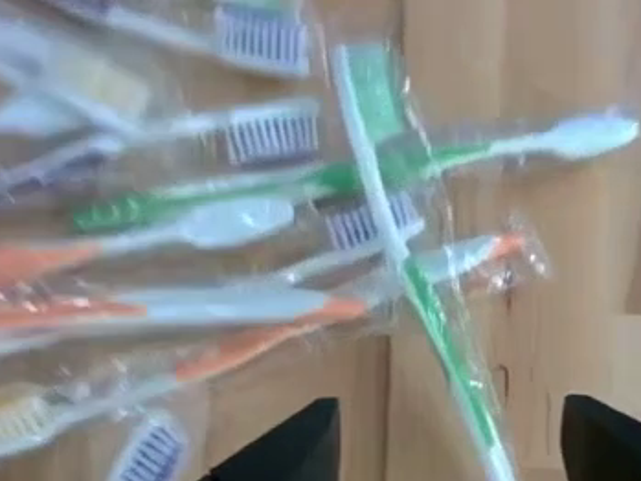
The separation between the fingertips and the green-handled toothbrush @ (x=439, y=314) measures 73 mm.
